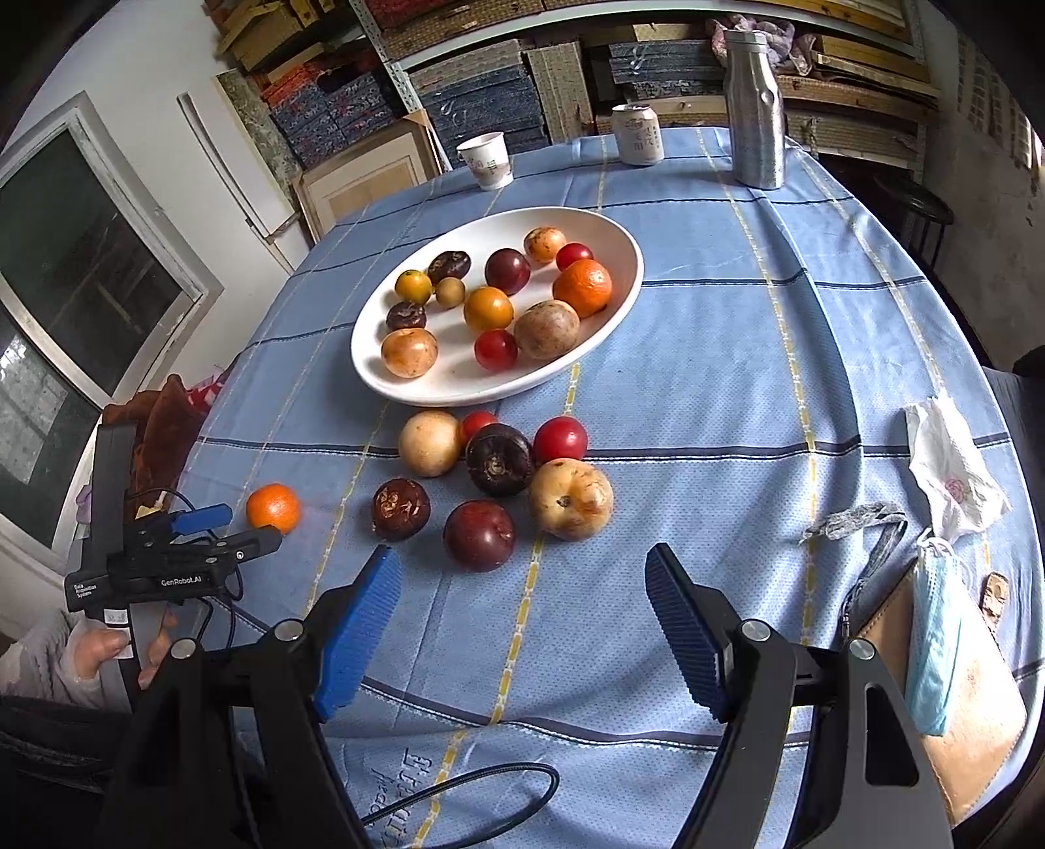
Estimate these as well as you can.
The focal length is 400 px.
Question: How much jaw opening does the dark plum require?
Answer: About 4 centimeters

Question: The white oval plate at (615,320) to the dark plum at (479,534), how far?
Answer: About 16 centimeters

Question: What's the distance from my viewpoint to the paper cup?
Answer: About 48 centimeters

